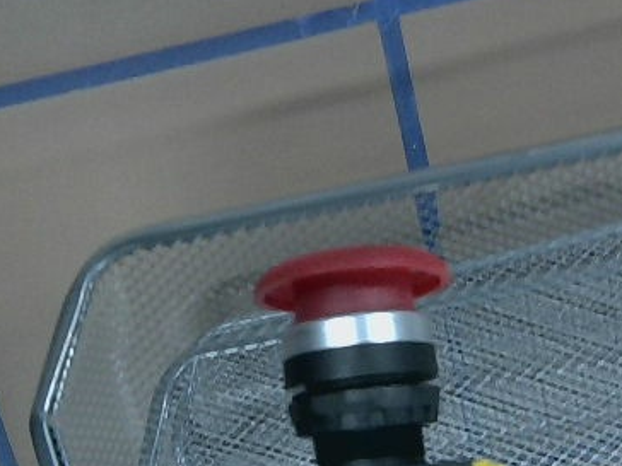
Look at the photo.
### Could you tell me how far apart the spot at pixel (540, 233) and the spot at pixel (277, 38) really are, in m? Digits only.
0.153

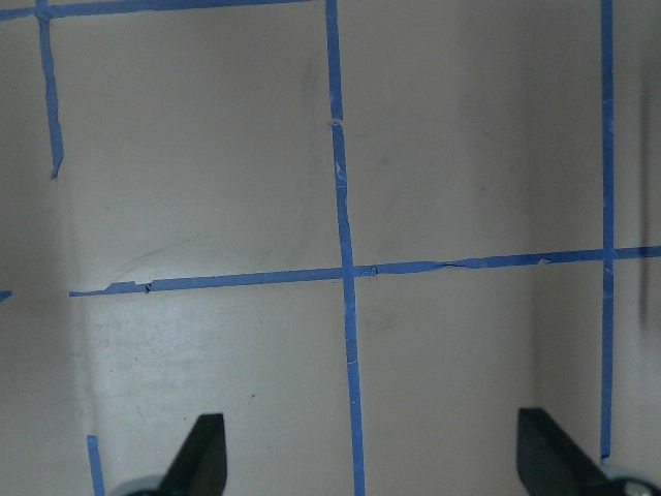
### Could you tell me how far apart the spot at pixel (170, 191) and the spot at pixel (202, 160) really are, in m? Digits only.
0.039

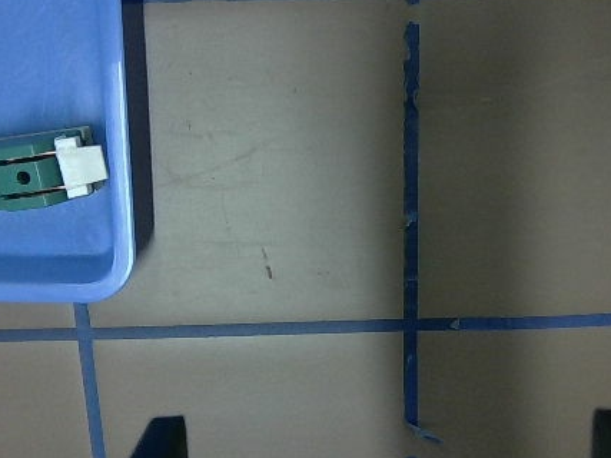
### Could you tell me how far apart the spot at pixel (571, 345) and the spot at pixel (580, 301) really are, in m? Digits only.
0.035

